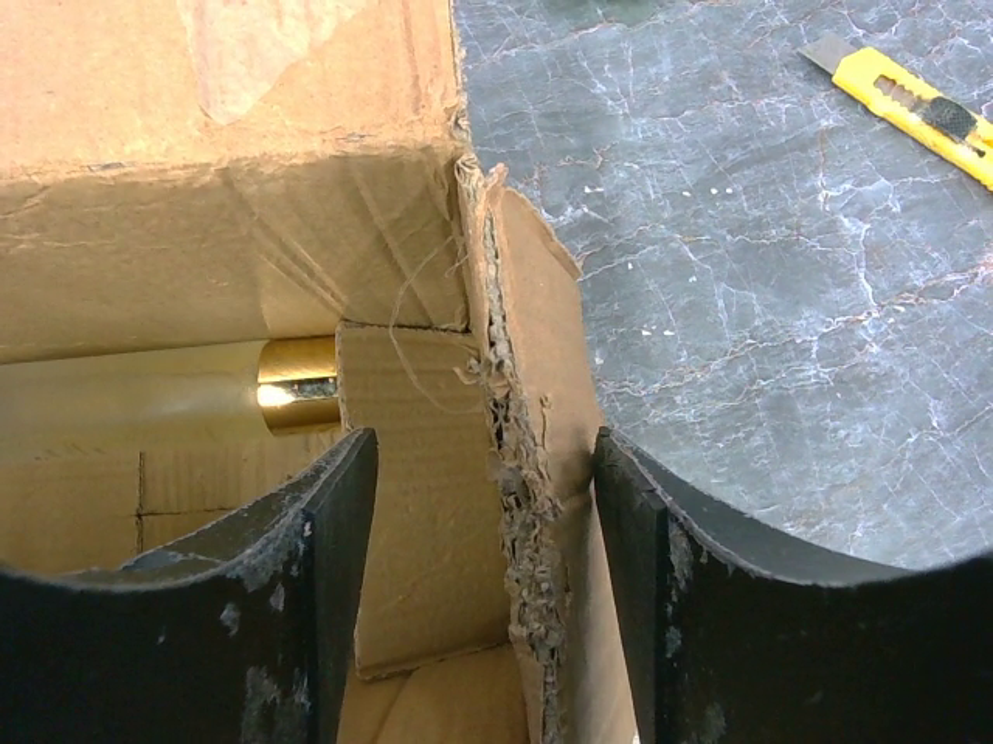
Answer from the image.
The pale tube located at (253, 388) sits 245 mm from the camera.
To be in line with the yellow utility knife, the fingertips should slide 196 mm to the right.
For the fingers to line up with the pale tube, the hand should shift 94 mm to the left.
